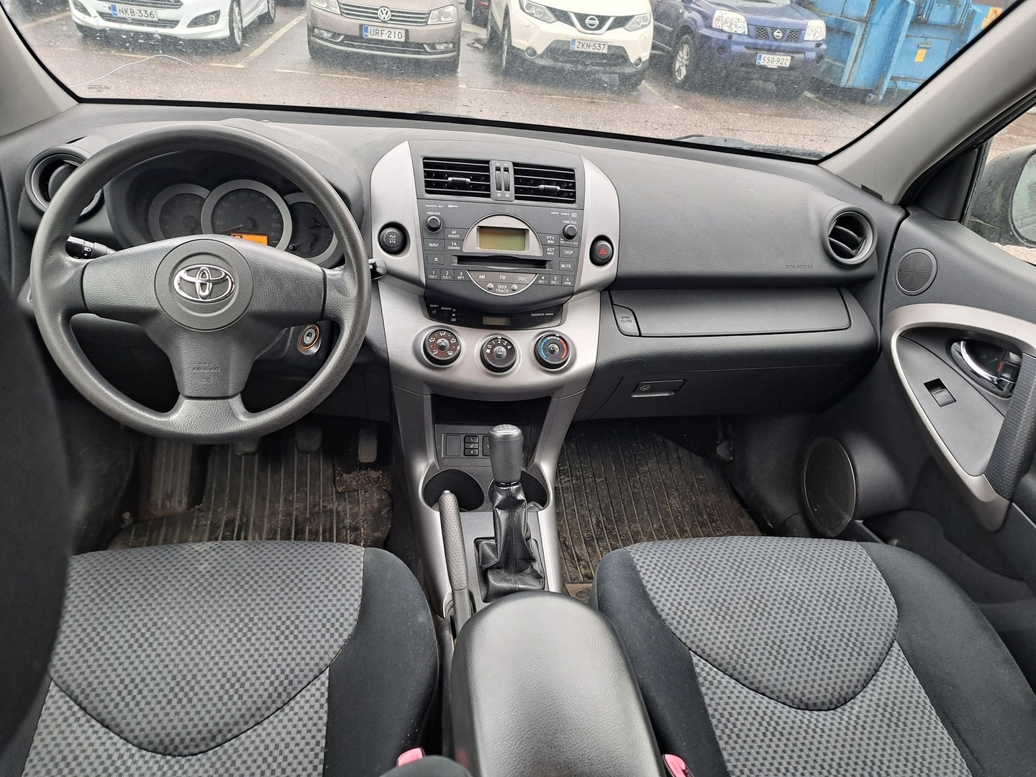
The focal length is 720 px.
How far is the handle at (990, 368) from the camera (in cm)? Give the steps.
Endpoints: (950, 347), (1017, 377)
Real span ≈ 10.5 cm
Apparent span = √((1017 - 950)² + (377 - 347)²) = 73 px
Depth = focal length × real span / apparent span = 720 × 10.5 / 73 = 103.6 cm
